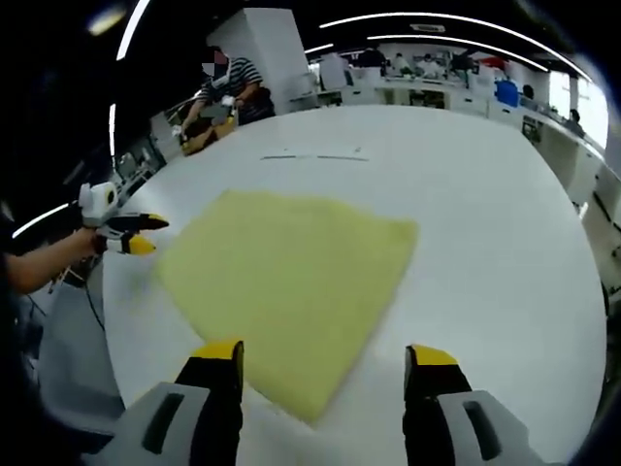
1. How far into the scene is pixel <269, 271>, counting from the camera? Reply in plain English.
Pixel <269, 271> has a depth from the camera of 20.4 centimeters.
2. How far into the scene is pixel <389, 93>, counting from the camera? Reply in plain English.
Pixel <389, 93> has a depth from the camera of 192.3 centimeters.
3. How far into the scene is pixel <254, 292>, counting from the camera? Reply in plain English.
Pixel <254, 292> has a depth from the camera of 19.1 centimeters.
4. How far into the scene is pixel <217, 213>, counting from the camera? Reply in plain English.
Pixel <217, 213> has a depth from the camera of 33.2 centimeters.
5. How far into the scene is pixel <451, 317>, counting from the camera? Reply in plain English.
Pixel <451, 317> has a depth from the camera of 13.1 centimeters.
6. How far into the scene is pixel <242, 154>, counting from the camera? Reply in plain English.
Pixel <242, 154> has a depth from the camera of 57.8 centimeters.
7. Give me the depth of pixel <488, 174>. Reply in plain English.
The picture puts pixel <488, 174> at a depth of 24.7 centimeters.
